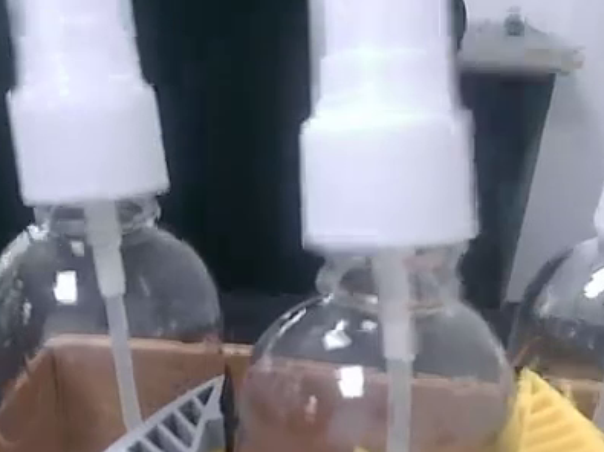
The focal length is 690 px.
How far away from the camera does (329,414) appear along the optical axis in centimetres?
10.5

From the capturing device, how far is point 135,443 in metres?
0.10

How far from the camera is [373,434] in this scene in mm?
105

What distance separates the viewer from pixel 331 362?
106 mm

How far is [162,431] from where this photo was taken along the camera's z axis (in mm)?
107

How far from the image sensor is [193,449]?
10.5 cm

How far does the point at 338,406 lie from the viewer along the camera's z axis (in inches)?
4.14
